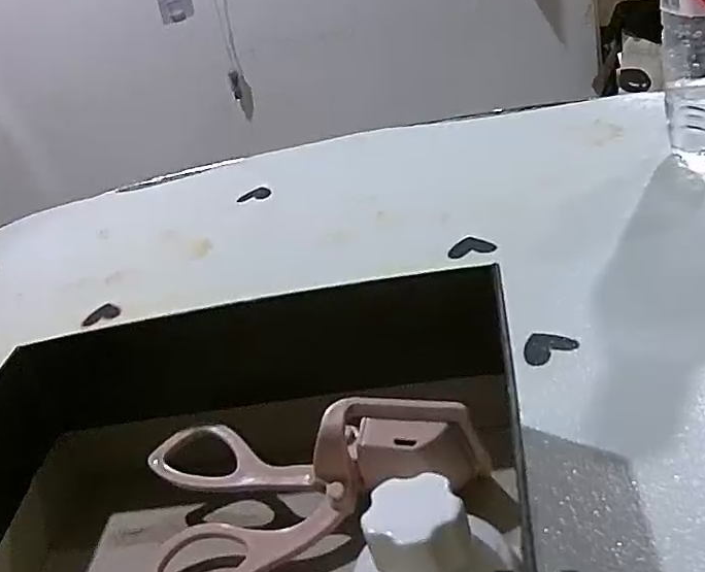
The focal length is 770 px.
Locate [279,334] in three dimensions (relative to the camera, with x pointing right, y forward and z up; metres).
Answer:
(-0.026, 0.270, -0.016)

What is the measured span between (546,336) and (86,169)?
1141 millimetres

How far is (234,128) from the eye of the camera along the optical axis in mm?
1247

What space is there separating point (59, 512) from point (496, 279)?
0.645ft

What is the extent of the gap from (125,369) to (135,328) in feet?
0.062

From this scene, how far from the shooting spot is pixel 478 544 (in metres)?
0.202

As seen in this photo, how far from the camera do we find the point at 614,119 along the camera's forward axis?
1.878ft

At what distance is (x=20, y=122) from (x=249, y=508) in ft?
3.942

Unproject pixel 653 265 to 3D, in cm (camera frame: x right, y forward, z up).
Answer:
(14.9, 36.2, 1.2)

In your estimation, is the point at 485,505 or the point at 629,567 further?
the point at 485,505

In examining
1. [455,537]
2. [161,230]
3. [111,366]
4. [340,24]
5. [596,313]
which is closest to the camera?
[455,537]

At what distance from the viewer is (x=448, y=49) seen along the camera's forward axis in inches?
45.87

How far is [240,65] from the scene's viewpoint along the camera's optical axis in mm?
1204

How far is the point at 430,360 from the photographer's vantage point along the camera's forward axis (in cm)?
26.6

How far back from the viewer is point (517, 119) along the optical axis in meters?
0.614

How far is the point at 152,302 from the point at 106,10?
0.898m

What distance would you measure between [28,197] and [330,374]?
1215 millimetres

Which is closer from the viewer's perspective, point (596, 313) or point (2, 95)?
point (596, 313)

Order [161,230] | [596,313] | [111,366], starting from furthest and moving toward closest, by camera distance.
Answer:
1. [161,230]
2. [596,313]
3. [111,366]

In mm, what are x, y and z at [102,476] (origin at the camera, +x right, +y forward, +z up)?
(-108, 305, -75)

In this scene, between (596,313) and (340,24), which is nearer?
(596,313)

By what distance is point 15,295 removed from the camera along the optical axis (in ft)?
1.777

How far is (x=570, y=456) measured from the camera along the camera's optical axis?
0.257 meters
